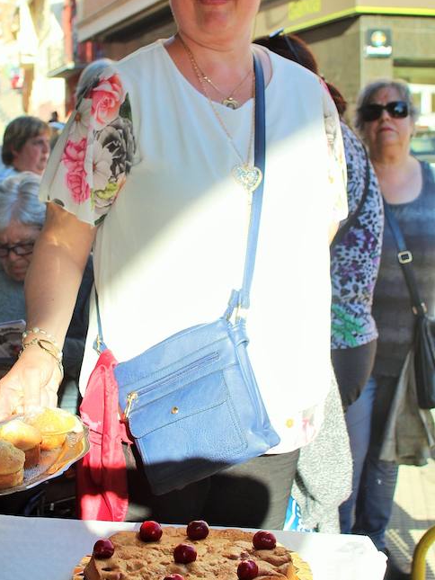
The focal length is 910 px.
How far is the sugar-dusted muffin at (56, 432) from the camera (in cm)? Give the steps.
Endpoints: (40, 447), (80, 422)
Actual span ≈ 7.7 cm
Span in pixels = √((80 − 40)² + (447 − 422)²) = 47 px
Distance from the camera = focal length × actual span ÷ span in pixels = 910 × 7.7 ÷ 47 = 149.1 cm
